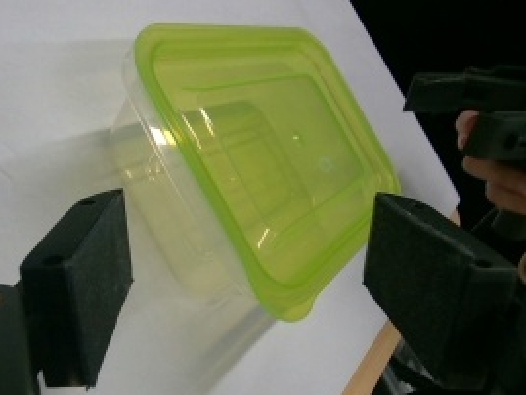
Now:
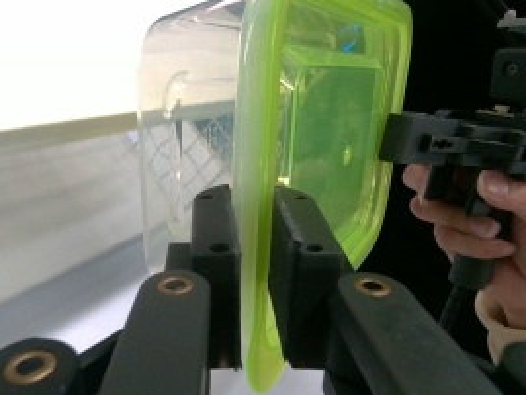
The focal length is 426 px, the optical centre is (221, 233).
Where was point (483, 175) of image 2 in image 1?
moved
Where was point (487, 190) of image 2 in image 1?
moved
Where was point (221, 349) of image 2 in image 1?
on the gripper
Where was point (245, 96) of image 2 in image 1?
moved
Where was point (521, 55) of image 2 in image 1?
moved
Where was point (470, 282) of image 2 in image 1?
moved
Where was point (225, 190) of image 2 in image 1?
moved
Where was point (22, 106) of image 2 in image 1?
out of view
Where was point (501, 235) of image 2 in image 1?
moved
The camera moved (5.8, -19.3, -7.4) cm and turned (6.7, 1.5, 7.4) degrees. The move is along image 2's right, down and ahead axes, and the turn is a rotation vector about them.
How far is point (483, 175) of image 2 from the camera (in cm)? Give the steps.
Same point in image 1: it moved, so can't triangulate
Depth by eye ≈ 22.8 cm
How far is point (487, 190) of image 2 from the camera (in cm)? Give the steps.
Same point in image 1: it moved, so can't triangulate
Depth by eye ≈ 22.6 cm
